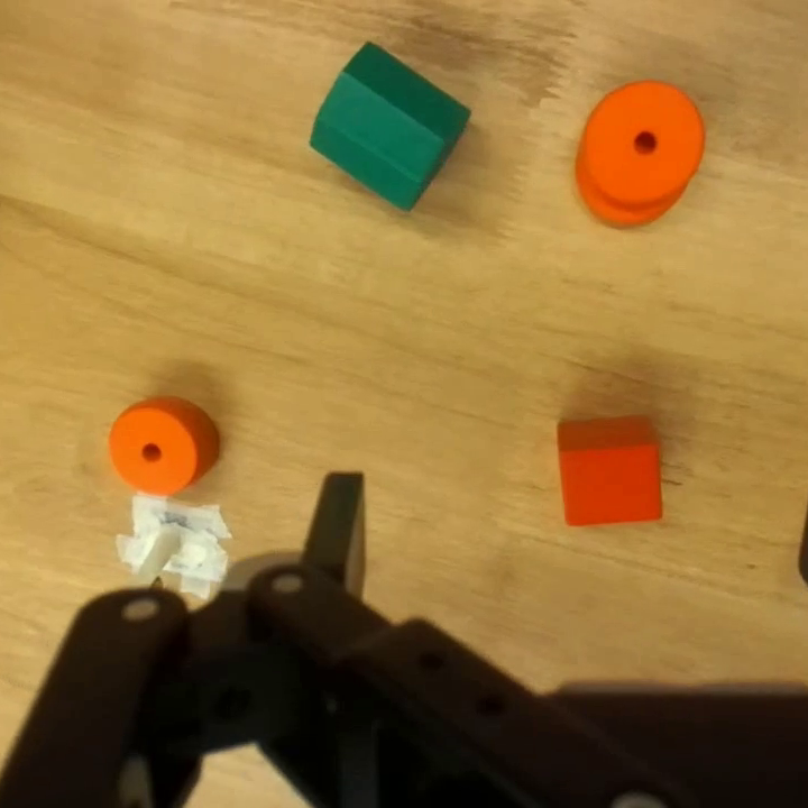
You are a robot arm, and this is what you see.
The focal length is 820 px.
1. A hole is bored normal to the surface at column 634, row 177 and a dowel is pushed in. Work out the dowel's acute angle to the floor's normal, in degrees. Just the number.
2
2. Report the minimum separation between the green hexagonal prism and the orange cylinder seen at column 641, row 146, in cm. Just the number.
4
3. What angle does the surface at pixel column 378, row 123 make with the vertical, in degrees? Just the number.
81
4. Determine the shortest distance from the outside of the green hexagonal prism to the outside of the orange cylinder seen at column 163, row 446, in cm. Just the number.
11
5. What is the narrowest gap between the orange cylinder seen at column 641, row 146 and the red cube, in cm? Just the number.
7
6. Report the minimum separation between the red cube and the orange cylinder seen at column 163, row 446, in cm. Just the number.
13
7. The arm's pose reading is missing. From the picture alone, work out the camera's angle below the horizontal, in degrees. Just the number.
71
